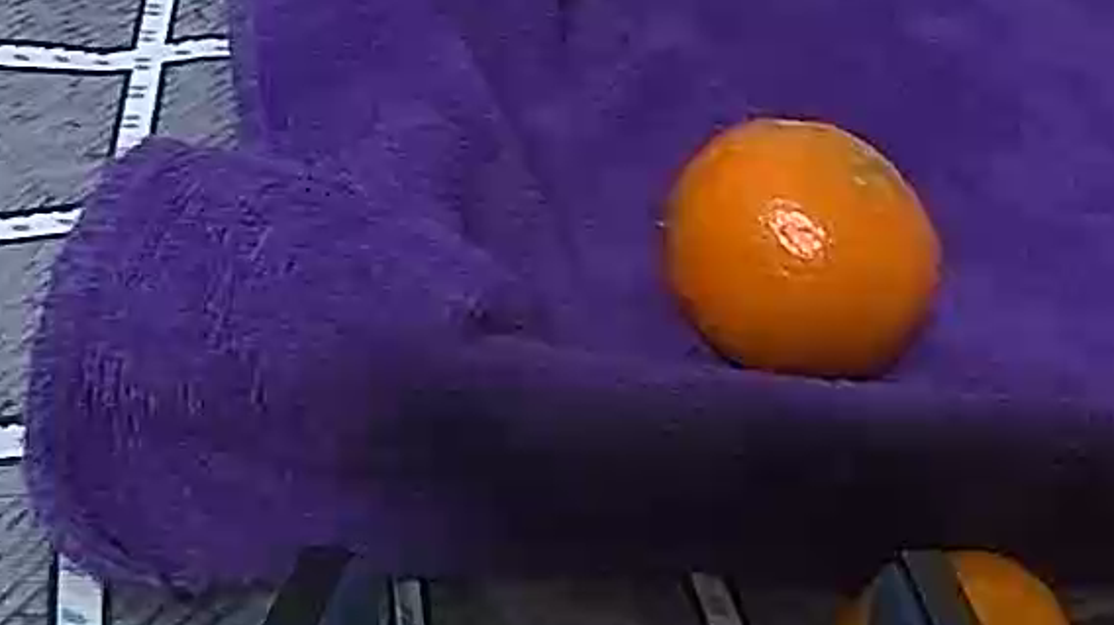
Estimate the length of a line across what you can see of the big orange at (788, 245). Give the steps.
Physical size ≈ 4.1 cm
Edge pixels: (666, 232), (937, 262)
Size in pixels = √((937 - 666)² + (262 - 232)²) = 273 px
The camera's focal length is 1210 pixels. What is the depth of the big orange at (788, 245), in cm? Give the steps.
Depth = focal length × physical size / size in pixels = 1210 × 4.1 / 273 = 18.2 cm
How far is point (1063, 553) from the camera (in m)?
0.17
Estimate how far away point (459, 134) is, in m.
0.15
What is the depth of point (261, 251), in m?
0.13
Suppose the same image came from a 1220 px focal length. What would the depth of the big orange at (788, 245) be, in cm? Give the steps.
Depth = focal length × physical size / size in pixels = 1220 × 4.1 / 273 = 18.3 cm
